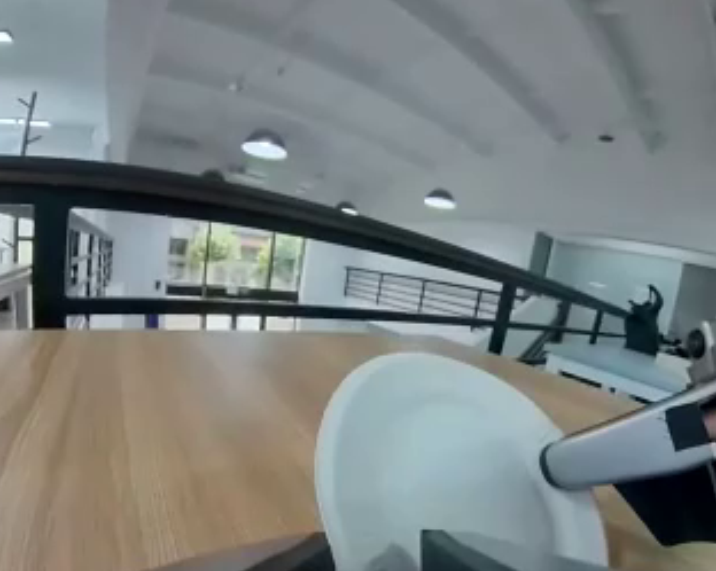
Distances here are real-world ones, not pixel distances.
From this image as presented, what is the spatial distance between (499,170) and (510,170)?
215 millimetres

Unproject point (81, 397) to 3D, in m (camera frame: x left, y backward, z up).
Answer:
(0.241, -0.249, -0.086)

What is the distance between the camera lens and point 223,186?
0.64m

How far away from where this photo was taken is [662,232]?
4.10 metres

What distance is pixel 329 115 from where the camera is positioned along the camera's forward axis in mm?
5550

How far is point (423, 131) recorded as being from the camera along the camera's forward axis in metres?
5.72

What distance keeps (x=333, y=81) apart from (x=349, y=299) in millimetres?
4207

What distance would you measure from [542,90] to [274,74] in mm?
3512

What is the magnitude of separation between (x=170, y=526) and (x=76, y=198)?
58.6 centimetres

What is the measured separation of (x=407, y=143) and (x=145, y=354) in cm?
647.5

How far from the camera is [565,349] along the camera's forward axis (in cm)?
119.6

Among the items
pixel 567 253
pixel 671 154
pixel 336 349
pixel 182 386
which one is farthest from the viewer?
pixel 567 253

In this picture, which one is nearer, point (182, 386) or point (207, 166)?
point (182, 386)

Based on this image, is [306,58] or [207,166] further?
[207,166]

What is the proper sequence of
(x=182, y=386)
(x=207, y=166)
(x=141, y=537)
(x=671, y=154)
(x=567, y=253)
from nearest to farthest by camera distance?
(x=141, y=537) → (x=182, y=386) → (x=671, y=154) → (x=567, y=253) → (x=207, y=166)

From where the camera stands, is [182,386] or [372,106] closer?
[182,386]

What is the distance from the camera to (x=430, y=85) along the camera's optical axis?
14.780 ft

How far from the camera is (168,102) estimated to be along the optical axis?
5215 millimetres

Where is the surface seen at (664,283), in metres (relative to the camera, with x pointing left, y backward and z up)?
(-4.918, -4.518, 0.261)

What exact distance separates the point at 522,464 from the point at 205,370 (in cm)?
33.6

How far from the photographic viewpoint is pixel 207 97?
5.13 meters

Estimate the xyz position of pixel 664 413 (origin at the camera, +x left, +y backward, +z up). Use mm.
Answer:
(-137, -115, -52)

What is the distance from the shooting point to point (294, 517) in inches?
6.27
